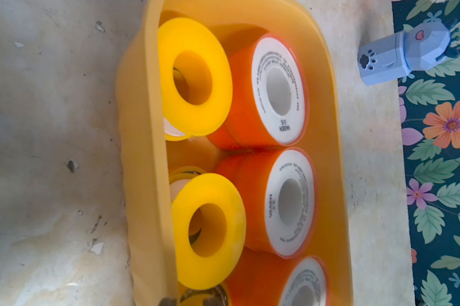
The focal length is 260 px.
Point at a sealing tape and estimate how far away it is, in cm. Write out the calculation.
Pixel: (268, 115)
Edges: (252, 147), (280, 41)
Size in pixels = √((280 − 252)² + (147 − 41)²) = 110 px
Physical size ≈ 7.2 cm
Distance from the camera = focal length × physical size / size in pixels = 260 × 7.2 / 110 = 17.0 cm
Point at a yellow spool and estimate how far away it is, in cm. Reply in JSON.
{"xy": [194, 62], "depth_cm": 14.4}
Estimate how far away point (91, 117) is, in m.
0.151
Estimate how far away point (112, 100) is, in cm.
15.8
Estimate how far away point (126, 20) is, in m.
0.167
